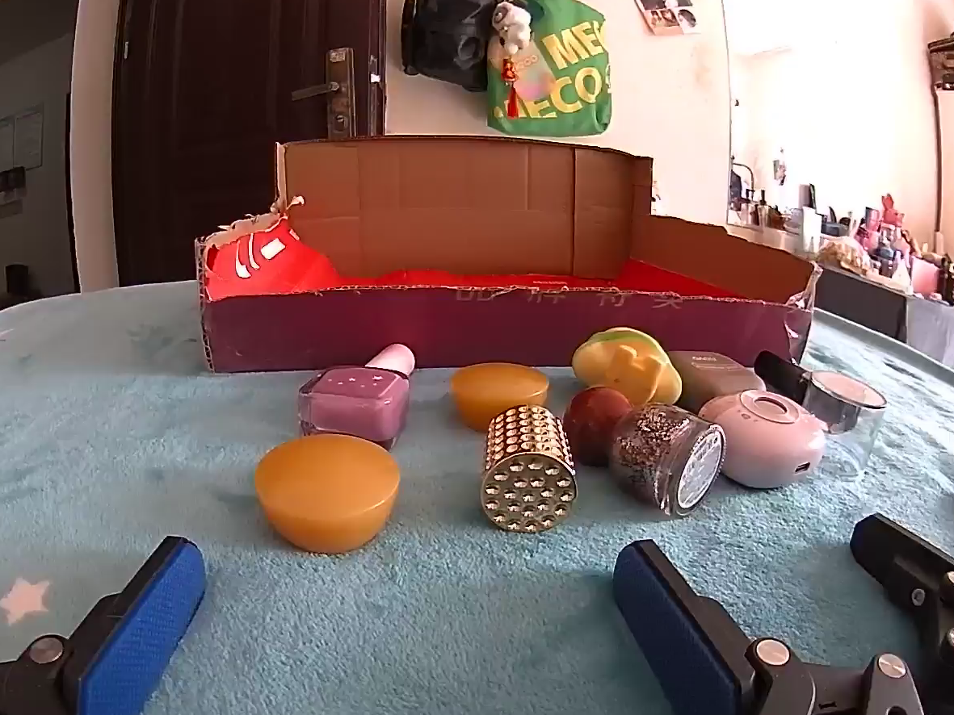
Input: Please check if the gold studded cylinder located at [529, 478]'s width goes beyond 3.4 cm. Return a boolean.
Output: false
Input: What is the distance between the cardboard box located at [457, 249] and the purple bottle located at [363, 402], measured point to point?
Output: About 34.0 cm, straight-line.
